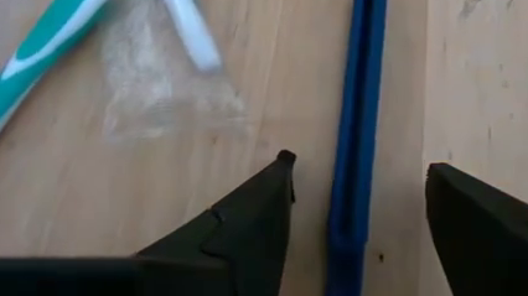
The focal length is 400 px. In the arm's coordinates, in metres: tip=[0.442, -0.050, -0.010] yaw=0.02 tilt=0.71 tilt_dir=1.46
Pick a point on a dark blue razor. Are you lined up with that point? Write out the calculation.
Dark blue razor: at (361, 94)
Where the gripper would land if it went straight down: (355, 175)
Error right in the picture: about -0.002 m
Error up in the picture: about 0.016 m
Picture right, in the arm's axes = (cos(yaw), sin(yaw)) = (cos(0.02), sin(0.02)) = (1.000, 0.020)
Picture up, in the arm's axes = (-sin(yaw), cos(yaw)) = (-0.020, 1.000)
Move = error right * picture right + error up * picture up = -0.002 * (1.000, 0.020) + 0.016 * (-0.020, 1.000) = (-0.002, 0.016) m
New position = tip + move = (0.442, -0.050) + (-0.002, 0.016) = (0.440, -0.034) m
Length of the move = sqrt((-0.002)^2 + 0.016^2) = 0.016 m
Lined up (within 0.02 m)? 0.016 < 0.02, so yes
